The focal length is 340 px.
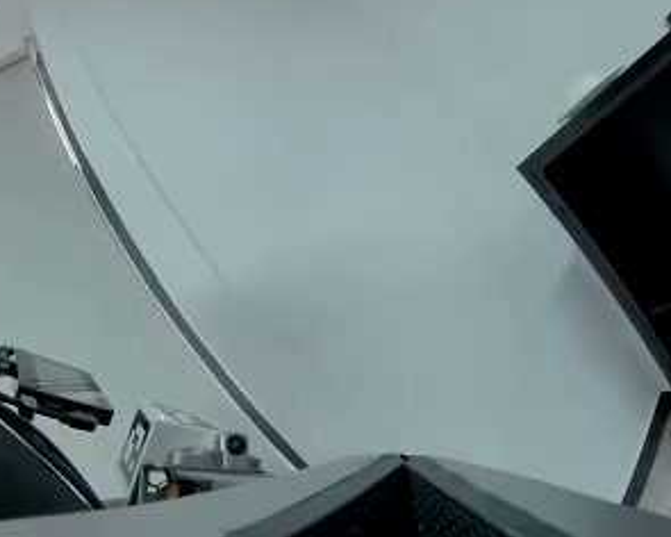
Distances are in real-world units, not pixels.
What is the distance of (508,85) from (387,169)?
1.635 ft

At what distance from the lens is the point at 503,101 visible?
97.9 centimetres

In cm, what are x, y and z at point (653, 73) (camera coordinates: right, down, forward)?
(42.0, -28.4, 31.5)

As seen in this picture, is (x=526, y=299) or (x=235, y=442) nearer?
(x=235, y=442)

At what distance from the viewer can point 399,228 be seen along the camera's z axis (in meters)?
0.881

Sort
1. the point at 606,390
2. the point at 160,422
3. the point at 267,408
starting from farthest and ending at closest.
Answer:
1. the point at 606,390
2. the point at 267,408
3. the point at 160,422

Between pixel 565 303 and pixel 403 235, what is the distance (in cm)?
56.1

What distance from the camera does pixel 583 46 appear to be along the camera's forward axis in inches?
27.83

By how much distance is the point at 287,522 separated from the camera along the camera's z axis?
0.213 ft

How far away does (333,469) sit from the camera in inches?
3.66

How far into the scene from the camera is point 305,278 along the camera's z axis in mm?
778

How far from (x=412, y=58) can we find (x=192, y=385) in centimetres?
126.7

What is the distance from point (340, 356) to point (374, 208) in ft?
1.290

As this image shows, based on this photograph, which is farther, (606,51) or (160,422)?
(606,51)

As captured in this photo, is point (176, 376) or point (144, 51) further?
point (144, 51)

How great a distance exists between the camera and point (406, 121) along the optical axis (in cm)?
104.4

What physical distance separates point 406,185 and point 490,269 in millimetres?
337

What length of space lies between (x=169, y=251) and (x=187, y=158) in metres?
0.249

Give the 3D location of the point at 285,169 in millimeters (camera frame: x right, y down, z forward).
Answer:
(-131, -251, 877)

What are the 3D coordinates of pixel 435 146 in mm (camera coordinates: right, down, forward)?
(305, -390, 1026)

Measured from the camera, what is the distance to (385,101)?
1062 millimetres

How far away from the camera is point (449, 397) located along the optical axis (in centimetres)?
73.5

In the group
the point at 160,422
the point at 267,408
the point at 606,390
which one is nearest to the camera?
the point at 160,422
